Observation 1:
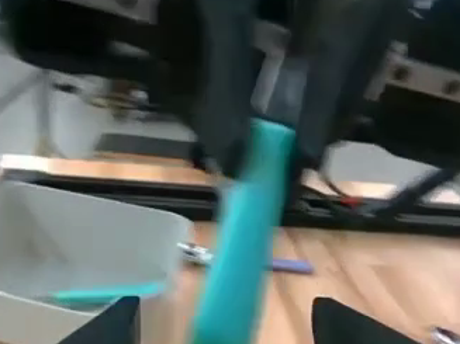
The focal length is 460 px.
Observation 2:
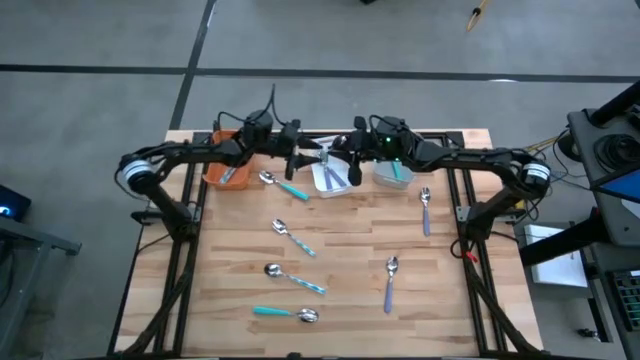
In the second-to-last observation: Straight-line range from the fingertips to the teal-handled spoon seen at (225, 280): 0.8 centimetres.
